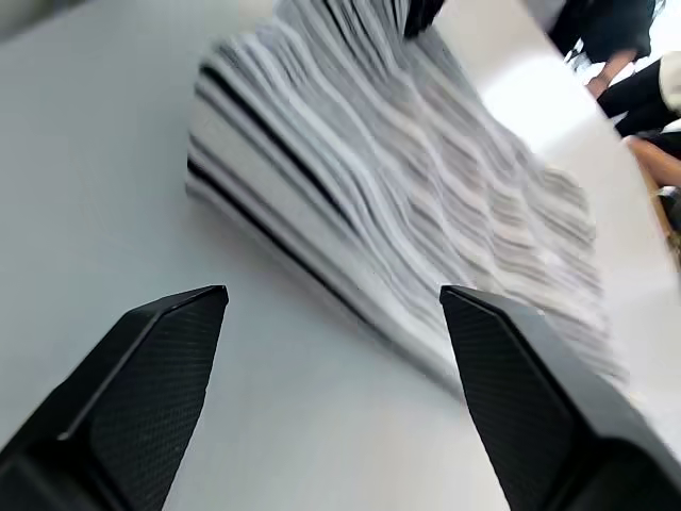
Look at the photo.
The depth of the point at [505, 193] is 9.5 in.
The camera is separated from the point at [140, 356] by 2.4 in.
From where the picture was taken, the point at [481, 179] is about 9.1 in away.
Seen from the camera, the point at [547, 299] lies at a depth of 8.5 in.
Measured point to point, the point at [505, 193] and the point at [486, 180] are 0.8 in apart.
Seen from the camera, the point at [486, 180] lies at a depth of 9.2 in.
